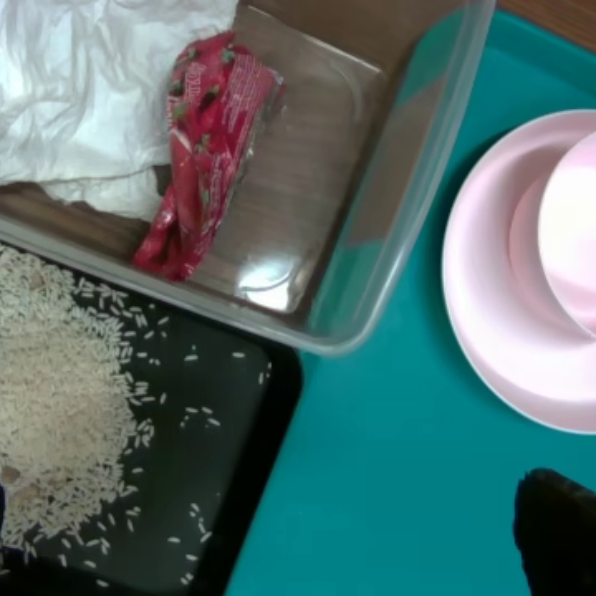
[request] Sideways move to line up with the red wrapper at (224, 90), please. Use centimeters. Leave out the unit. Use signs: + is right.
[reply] -1.8
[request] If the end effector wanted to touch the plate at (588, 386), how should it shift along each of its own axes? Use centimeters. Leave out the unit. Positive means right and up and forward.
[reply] (19.7, -11.7, 19.6)
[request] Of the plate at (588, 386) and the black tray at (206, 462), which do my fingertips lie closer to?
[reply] black tray
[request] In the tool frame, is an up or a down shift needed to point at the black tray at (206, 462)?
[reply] down
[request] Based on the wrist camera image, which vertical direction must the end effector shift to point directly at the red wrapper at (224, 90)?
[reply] up
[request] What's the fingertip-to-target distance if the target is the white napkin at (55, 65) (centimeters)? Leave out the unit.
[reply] 24.1
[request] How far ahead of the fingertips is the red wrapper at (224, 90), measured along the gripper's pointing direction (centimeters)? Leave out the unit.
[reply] 20.8
